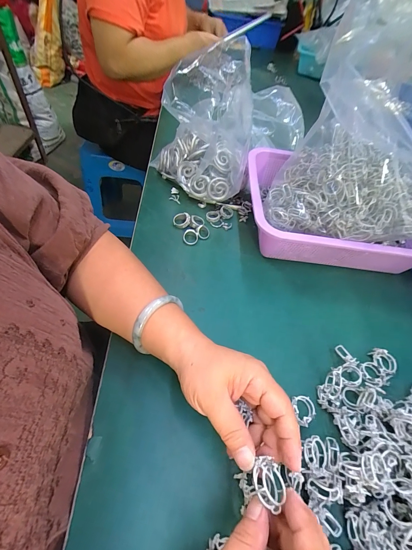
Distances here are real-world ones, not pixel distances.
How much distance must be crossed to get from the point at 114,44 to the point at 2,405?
0.730 meters

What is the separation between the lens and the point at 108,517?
0.717 ft

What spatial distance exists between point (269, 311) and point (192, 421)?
172mm

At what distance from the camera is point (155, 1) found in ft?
1.939

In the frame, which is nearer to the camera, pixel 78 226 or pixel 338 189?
pixel 78 226

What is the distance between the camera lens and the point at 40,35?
184.7 centimetres

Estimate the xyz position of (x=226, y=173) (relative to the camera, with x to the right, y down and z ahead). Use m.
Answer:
(0.034, -0.171, 0.442)

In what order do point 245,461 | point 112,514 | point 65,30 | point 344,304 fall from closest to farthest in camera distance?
point 245,461 < point 112,514 < point 344,304 < point 65,30

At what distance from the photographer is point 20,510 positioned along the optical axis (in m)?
0.155

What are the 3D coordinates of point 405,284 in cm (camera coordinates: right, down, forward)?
(32.9, 1.5, 43.3)

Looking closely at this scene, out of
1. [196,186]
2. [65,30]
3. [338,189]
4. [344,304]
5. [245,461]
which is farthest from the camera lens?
[65,30]

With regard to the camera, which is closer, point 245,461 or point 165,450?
point 245,461

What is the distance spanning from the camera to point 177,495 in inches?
9.22

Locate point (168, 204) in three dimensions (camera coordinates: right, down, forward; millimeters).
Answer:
(-67, -126, 468)

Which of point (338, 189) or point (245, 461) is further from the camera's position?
point (338, 189)

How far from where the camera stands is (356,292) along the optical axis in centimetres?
41.3

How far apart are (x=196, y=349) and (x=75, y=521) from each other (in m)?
0.168

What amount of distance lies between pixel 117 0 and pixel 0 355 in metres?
0.733

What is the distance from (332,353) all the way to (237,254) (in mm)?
191

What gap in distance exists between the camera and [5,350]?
0.547ft

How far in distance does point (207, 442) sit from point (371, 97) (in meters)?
0.392

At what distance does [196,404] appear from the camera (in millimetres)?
218

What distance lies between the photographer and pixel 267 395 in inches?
8.25
